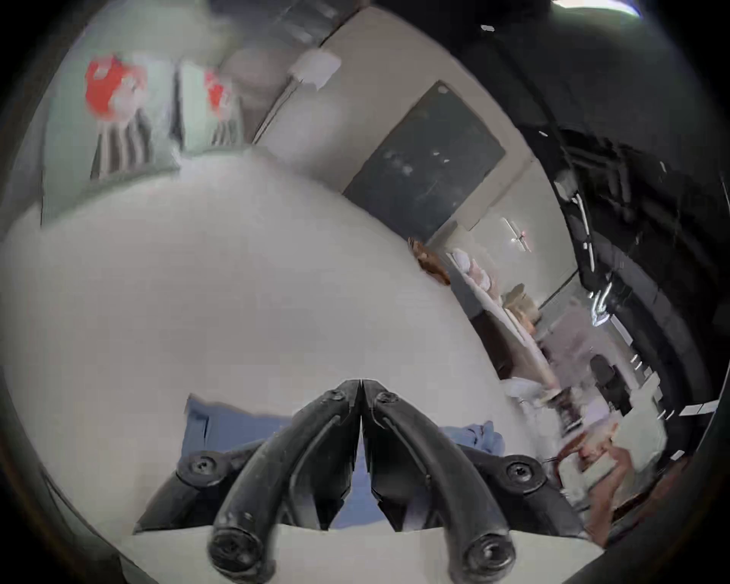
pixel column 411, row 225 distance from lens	120 in
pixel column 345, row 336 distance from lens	15 in
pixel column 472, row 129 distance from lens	85 in
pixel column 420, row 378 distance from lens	18 in
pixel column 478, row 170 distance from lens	100 in
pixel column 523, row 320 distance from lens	164 in
